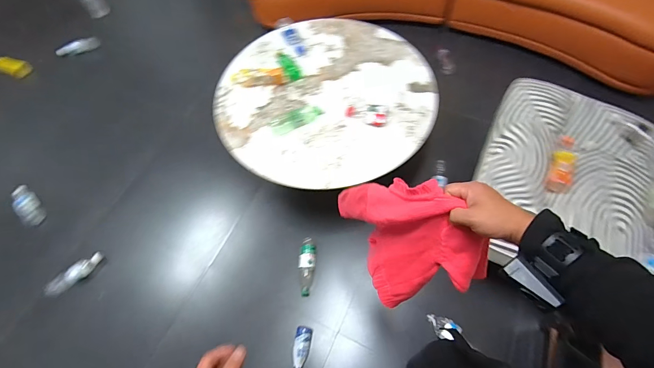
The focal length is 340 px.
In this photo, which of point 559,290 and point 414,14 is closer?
point 559,290

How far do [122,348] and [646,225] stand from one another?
1.97 meters

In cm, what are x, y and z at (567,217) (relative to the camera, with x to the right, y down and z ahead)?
(72.7, 10.2, 100.4)

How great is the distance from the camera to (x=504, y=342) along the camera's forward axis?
1218 millimetres

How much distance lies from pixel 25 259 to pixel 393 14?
6.859 feet

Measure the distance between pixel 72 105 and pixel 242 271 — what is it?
1242 mm

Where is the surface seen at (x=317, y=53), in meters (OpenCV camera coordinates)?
(-0.039, -0.527, 1.347)

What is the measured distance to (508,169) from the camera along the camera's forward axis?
41.23 inches

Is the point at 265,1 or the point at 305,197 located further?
the point at 265,1

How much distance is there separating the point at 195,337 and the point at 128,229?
0.66m

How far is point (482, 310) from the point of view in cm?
125.5

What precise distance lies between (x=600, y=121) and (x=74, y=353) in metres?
2.15

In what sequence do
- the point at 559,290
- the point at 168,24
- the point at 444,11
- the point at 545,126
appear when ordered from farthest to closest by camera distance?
the point at 168,24, the point at 444,11, the point at 545,126, the point at 559,290

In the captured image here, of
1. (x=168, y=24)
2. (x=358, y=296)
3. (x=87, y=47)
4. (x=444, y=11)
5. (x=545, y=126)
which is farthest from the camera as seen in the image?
(x=168, y=24)

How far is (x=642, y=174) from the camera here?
1.07m

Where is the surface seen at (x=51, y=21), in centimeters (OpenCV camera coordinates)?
(-150.8, -89.1, 186.4)

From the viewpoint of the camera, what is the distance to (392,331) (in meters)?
1.23

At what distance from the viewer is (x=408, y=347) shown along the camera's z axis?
1.21m

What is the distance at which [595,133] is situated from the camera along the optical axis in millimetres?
1097

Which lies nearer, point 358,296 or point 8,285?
point 358,296

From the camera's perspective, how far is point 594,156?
1.07 metres

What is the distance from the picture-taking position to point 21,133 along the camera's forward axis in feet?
5.26

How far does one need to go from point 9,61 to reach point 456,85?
228.6cm
